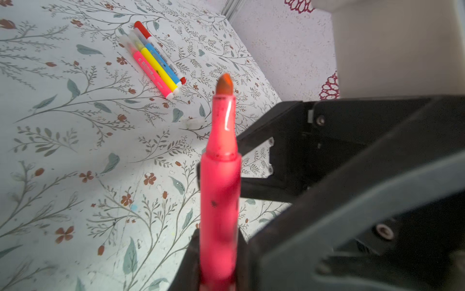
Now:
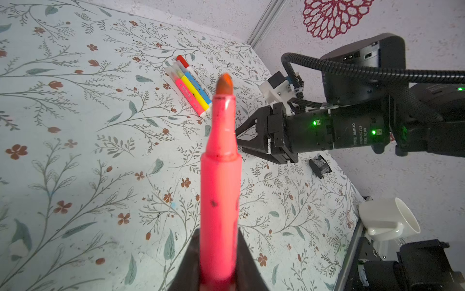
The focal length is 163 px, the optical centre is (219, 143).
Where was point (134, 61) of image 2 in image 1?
[73, 25]
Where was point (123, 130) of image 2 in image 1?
[59, 118]
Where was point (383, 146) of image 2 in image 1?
moved
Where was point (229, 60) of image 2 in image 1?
[201, 32]
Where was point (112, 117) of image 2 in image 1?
[40, 101]
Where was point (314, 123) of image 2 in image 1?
moved
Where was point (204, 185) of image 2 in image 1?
on the gripper
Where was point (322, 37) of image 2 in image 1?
[300, 10]
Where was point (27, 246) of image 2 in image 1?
out of view
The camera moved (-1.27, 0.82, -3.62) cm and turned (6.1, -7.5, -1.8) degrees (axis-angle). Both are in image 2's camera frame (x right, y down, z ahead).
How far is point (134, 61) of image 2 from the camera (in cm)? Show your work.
Match in image 1: (73, 25)
Lens distortion: small, but non-square pixels can throw off triangulation
Depth by eye ≈ 33.9 cm
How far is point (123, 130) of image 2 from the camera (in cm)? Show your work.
Match in image 1: (59, 118)
Lens distortion: small
With the camera's turn undone = (59, 118) rotated by (-6.1, 7.5, 1.8) degrees = (98, 133)
Shift in x = 98 - 123 = -25 px
Pixels from centre = 98 - 219 = -121 px
Depth = (focal length * move right - pixels from centre * move ahead) / shift = (163 * (-1.27) - (-121) * (-3.62)) / (-25) = (-207.01 - 438.02) / (-25) = -645.03 / (-25) = 25.8 cm
